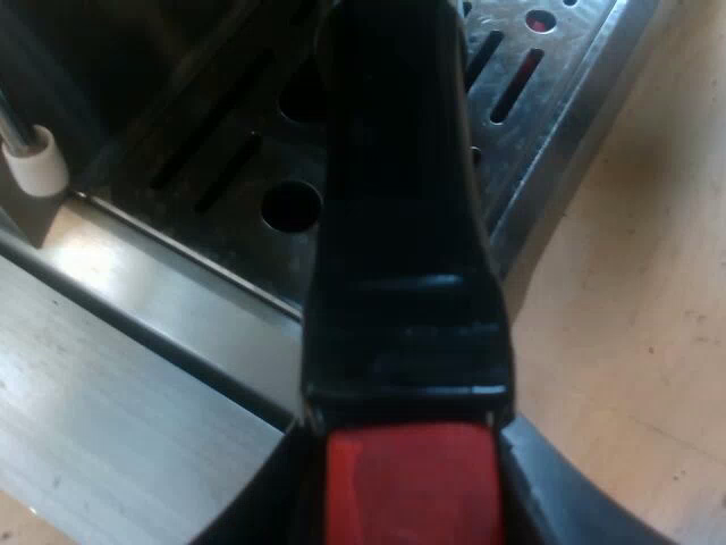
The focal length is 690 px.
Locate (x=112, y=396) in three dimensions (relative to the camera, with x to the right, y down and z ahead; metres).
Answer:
(-0.071, 0.029, 0.190)

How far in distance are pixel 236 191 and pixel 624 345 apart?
0.152 m

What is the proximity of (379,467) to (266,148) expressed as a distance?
157mm

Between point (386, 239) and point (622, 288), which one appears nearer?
point (386, 239)

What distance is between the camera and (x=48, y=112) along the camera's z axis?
18.2 cm

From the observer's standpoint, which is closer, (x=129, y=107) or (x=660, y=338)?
(x=129, y=107)

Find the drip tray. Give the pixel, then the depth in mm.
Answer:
(556,102), 233 mm

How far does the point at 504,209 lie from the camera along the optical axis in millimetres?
216

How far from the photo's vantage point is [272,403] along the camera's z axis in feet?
0.627

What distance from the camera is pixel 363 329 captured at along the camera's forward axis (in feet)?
0.278

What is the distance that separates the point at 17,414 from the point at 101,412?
22 millimetres

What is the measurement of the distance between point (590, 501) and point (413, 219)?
4.1cm

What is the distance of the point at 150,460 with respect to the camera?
0.603 ft

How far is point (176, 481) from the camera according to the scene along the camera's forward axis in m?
0.182

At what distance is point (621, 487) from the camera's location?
0.777 ft

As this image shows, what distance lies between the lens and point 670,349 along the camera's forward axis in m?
0.258

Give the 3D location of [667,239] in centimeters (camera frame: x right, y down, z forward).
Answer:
(11.8, -2.1, 27.7)
